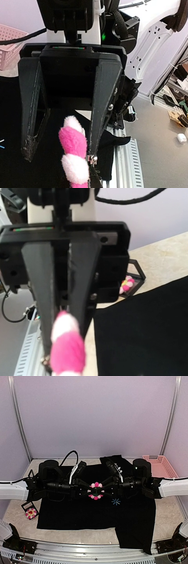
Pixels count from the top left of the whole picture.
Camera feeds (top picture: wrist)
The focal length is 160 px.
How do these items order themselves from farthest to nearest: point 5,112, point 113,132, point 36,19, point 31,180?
point 36,19 → point 113,132 → point 5,112 → point 31,180

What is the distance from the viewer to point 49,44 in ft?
0.46

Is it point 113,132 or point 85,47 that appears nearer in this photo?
point 85,47

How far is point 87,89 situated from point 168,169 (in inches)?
19.13

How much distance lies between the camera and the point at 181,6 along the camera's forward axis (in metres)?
0.32

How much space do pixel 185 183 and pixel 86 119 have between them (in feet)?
1.39

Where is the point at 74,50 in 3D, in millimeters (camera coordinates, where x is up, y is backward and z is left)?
(37, -133, 17)

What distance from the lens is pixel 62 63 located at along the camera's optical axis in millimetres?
128

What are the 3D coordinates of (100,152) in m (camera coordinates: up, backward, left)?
(-0.155, -0.406, -0.020)

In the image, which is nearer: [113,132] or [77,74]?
[77,74]

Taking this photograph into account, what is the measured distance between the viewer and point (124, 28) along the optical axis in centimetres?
21.1

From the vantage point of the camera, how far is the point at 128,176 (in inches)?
15.13

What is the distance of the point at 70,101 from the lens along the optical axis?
0.15m

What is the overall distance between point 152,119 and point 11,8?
2.519ft

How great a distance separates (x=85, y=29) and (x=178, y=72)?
4.794 ft

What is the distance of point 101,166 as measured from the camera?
1.228ft

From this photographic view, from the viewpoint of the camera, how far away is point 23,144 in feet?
0.32
